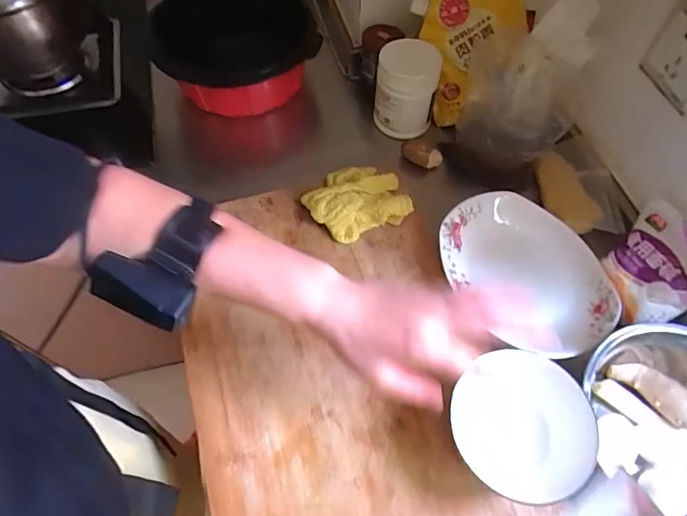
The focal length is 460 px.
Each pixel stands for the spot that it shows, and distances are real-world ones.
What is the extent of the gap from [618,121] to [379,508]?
60.2 cm

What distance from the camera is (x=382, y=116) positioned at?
0.68 meters

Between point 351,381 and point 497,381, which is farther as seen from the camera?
point 351,381

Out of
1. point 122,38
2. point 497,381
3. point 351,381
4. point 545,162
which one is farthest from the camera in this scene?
point 122,38

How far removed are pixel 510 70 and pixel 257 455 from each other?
1.759 ft

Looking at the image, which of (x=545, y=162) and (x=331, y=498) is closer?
(x=331, y=498)

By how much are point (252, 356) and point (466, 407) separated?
0.23m

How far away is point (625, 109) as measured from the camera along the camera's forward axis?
637 millimetres

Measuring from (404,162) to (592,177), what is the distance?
0.844 ft

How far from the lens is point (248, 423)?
48.5cm

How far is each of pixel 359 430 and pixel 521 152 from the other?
0.42 m

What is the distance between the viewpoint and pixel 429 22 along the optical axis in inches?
25.51

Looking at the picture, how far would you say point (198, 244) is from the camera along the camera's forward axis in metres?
0.35

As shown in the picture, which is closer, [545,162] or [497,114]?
[497,114]

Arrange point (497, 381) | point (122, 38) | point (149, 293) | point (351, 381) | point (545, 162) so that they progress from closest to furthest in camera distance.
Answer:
point (149, 293), point (497, 381), point (351, 381), point (545, 162), point (122, 38)

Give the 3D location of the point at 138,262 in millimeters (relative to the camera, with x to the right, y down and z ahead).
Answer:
(-144, 3, 336)

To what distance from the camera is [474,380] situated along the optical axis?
0.43m

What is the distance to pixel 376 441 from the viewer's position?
475 mm

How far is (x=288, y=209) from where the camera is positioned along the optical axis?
0.62 meters

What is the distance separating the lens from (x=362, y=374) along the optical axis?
1.166 ft

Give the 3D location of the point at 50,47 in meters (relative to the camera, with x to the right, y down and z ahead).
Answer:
(-0.389, -0.279, 0.636)

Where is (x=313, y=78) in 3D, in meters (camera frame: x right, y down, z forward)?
(-0.050, -0.298, 0.775)

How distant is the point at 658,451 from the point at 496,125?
42.7 centimetres
